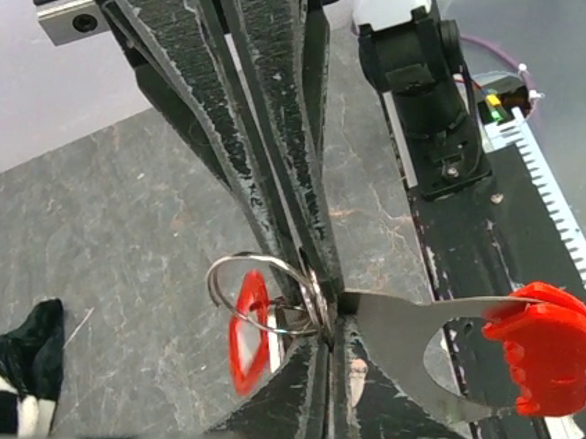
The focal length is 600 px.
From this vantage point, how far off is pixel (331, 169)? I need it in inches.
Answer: 25.9 in.
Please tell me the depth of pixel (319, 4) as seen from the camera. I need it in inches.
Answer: 6.2 in.
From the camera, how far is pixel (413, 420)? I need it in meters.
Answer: 0.082 m.
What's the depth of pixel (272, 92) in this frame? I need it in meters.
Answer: 0.109 m.
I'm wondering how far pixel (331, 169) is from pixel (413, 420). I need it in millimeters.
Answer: 583 mm.
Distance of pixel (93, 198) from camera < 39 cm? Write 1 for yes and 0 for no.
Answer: 0
